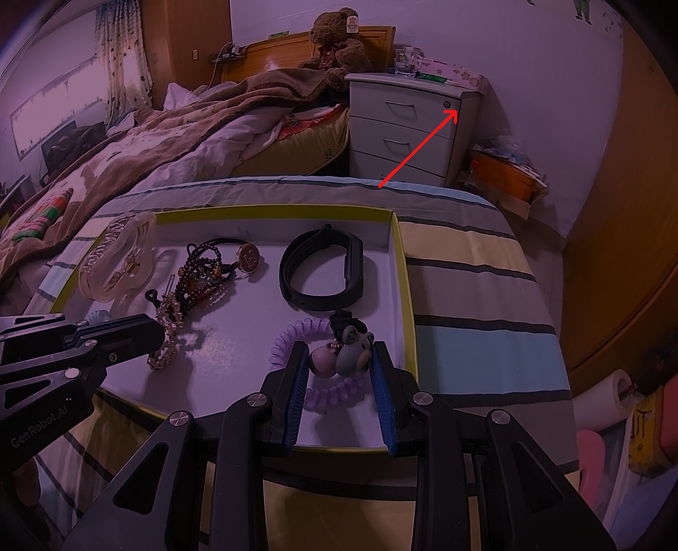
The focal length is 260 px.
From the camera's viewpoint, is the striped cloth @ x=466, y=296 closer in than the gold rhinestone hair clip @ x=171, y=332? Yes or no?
no

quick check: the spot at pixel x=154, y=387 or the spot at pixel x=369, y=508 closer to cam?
the spot at pixel x=369, y=508

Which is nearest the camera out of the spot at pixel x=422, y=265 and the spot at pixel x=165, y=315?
the spot at pixel x=165, y=315

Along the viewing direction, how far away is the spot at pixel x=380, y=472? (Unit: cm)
9.9 centimeters

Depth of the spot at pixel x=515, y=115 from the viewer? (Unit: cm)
73.4 centimeters

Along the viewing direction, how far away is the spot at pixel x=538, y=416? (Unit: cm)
10.6 centimeters

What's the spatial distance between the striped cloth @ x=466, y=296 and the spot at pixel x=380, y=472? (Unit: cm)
12.5 centimeters

